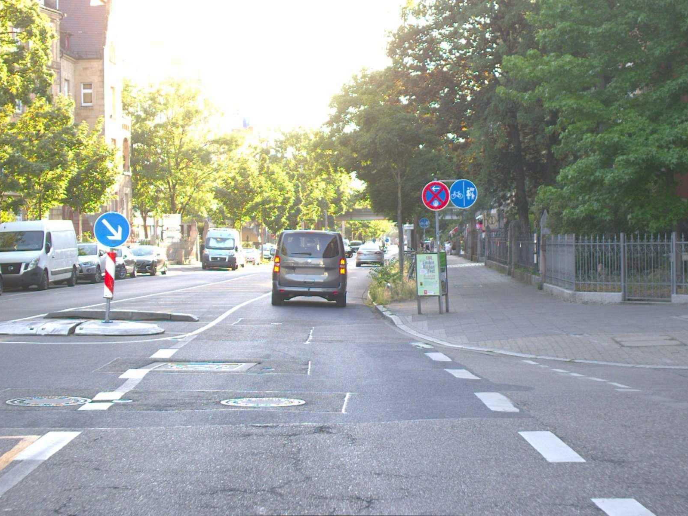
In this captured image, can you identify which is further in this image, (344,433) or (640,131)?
(640,131)

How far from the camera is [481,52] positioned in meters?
46.8

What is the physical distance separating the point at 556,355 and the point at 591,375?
9.48ft

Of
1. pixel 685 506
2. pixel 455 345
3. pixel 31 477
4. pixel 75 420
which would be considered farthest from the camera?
pixel 455 345

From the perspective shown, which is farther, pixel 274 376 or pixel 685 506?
pixel 274 376

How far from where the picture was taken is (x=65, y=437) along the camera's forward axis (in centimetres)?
1136

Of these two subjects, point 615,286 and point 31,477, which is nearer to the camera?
point 31,477

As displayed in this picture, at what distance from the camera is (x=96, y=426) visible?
12094 millimetres

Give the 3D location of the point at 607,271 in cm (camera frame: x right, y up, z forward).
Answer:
(656, -35, 3669)

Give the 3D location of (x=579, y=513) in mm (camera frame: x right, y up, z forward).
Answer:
(1305, -1407, 8180)

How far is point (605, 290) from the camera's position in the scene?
31179 mm

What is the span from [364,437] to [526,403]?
2.68 meters

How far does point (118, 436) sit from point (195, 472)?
2025 millimetres

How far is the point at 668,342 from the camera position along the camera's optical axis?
20549 millimetres

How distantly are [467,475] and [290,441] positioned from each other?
1969 millimetres

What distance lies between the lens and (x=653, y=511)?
27.4 feet

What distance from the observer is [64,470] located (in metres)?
9.71

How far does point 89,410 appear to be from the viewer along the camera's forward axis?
13266 millimetres

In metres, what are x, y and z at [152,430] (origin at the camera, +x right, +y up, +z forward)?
(-1.56, -1.40, 12.04)

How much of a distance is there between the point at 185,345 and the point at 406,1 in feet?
101

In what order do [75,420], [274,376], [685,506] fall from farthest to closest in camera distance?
[274,376] → [75,420] → [685,506]

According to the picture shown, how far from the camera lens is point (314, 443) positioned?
36.4 feet

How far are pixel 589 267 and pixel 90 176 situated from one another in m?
35.7
